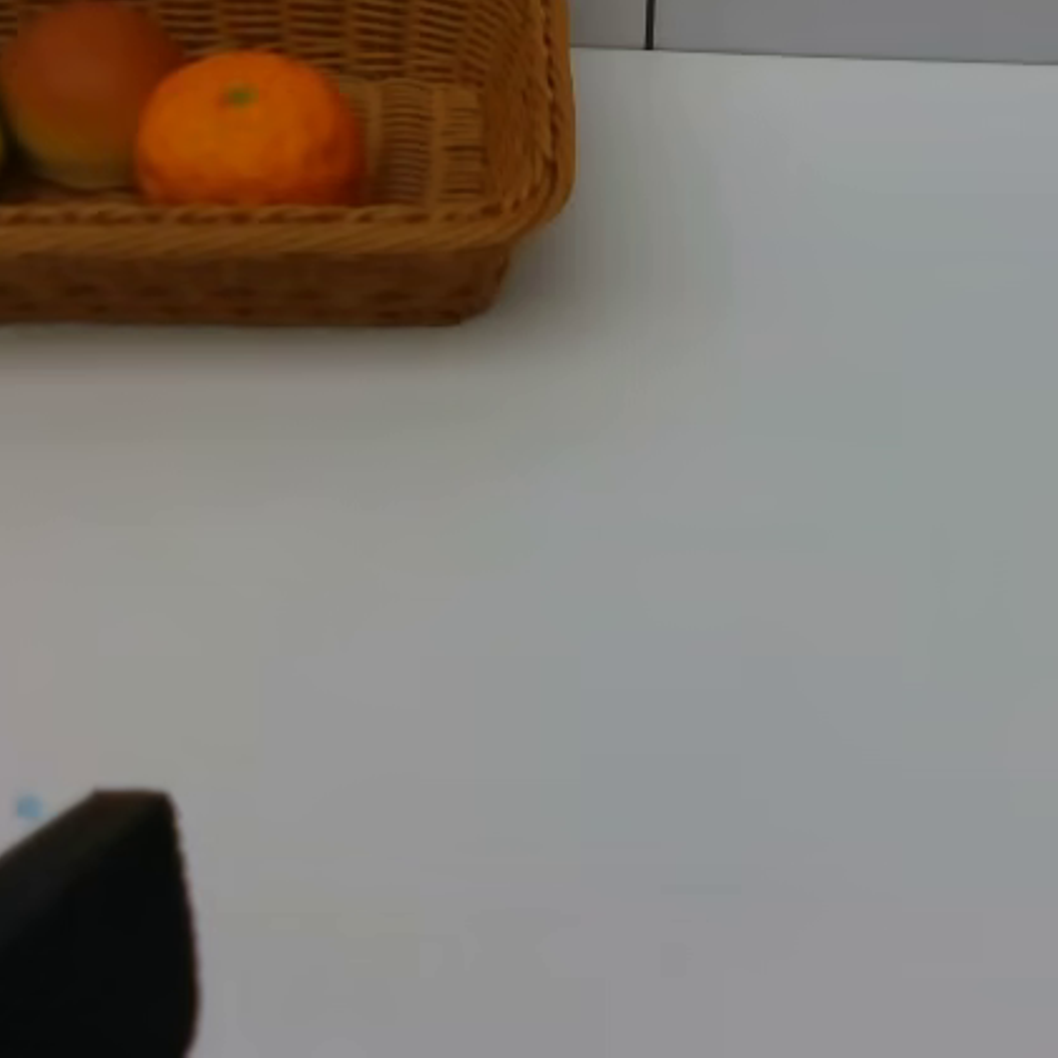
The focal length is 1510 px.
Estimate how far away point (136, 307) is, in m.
0.515
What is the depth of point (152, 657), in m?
0.441
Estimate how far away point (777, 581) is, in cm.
47.7
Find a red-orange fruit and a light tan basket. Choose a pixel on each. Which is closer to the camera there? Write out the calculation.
Red-orange fruit: pixel (86, 84), depth ≈ 52.2 cm
Light tan basket: pixel (478, 131), depth ≈ 59.9 cm
Compare the depths: 52.2 < 59.9
Answer: red-orange fruit
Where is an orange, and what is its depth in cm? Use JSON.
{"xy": [247, 131], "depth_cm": 50.0}
